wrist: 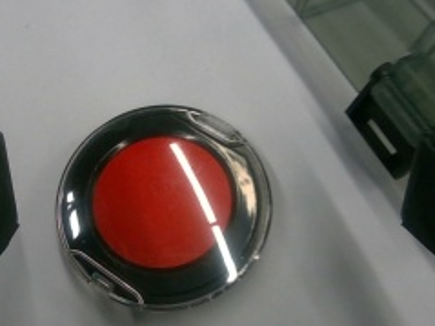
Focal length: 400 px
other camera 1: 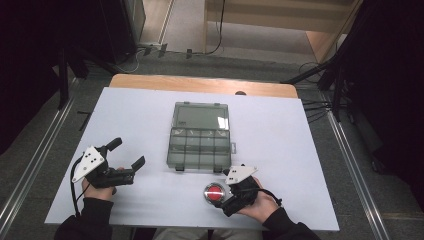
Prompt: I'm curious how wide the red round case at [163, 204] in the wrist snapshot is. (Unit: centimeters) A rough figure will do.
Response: approximately 6 centimetres

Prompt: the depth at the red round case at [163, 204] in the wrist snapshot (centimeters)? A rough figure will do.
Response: approximately 12 centimetres

